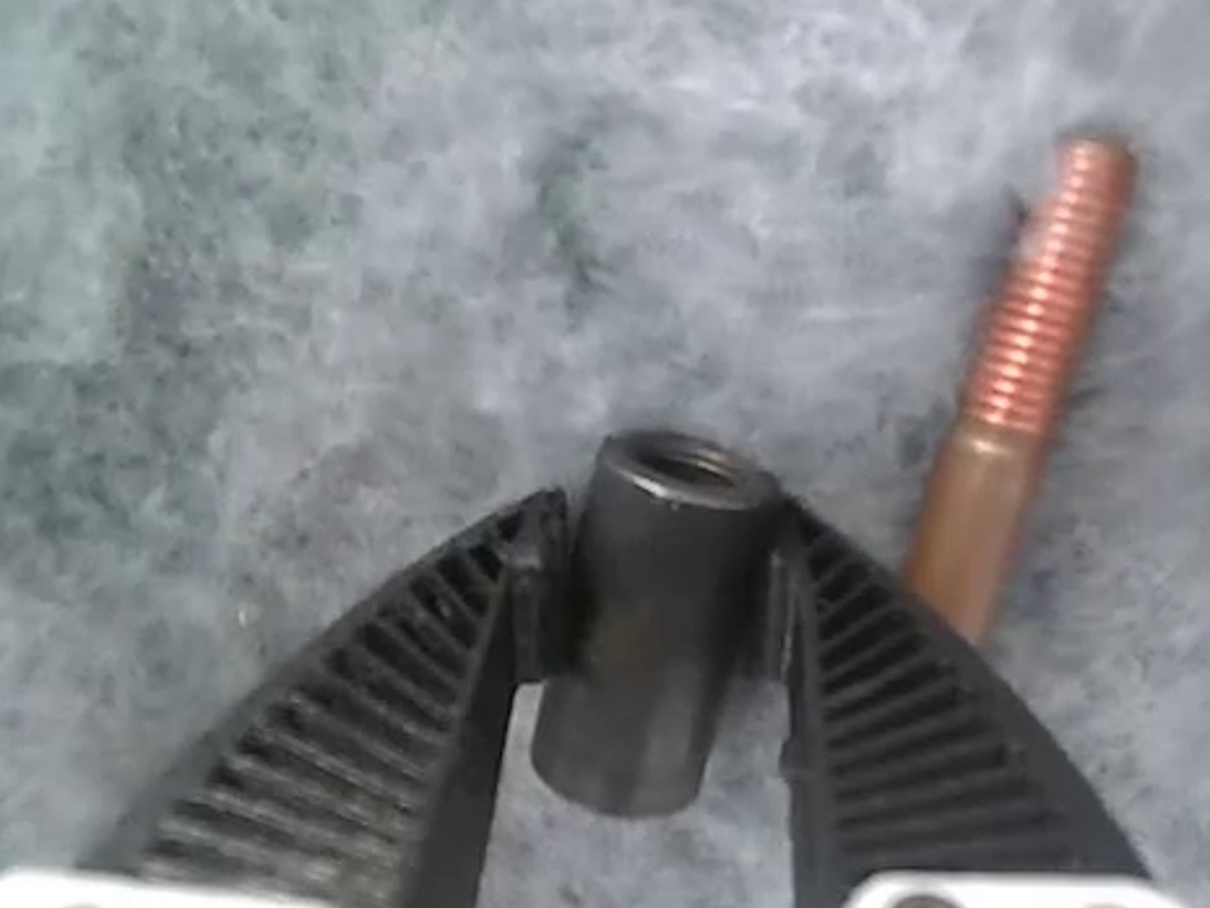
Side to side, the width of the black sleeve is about 2 cm.
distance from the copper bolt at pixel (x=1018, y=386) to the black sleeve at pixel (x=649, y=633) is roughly 4 cm
